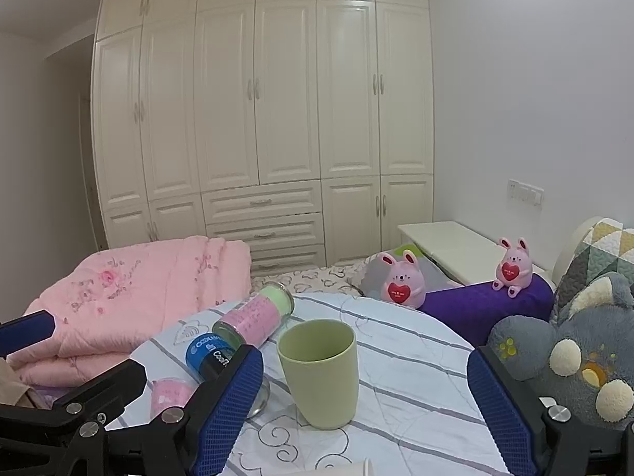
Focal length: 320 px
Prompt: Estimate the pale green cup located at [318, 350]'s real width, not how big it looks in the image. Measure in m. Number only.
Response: 0.069

